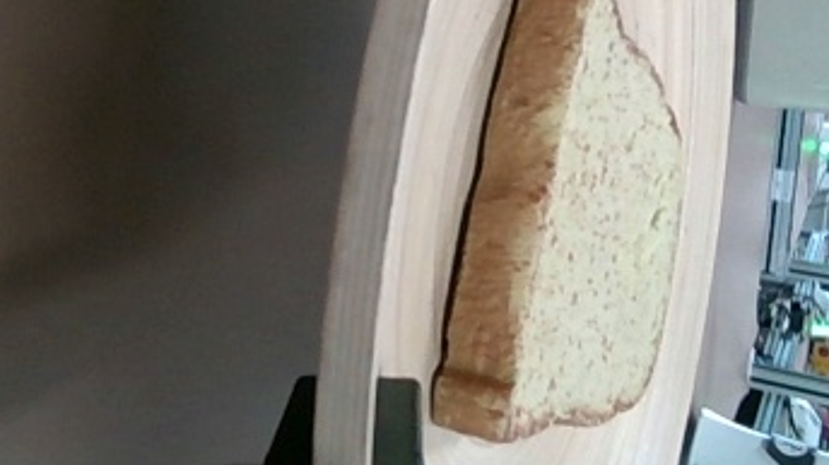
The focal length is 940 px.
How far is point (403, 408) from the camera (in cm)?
14.8
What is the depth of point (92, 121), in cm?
21.0
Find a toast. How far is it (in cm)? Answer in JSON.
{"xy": [574, 203], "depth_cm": 22.2}
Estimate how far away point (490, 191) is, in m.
0.211
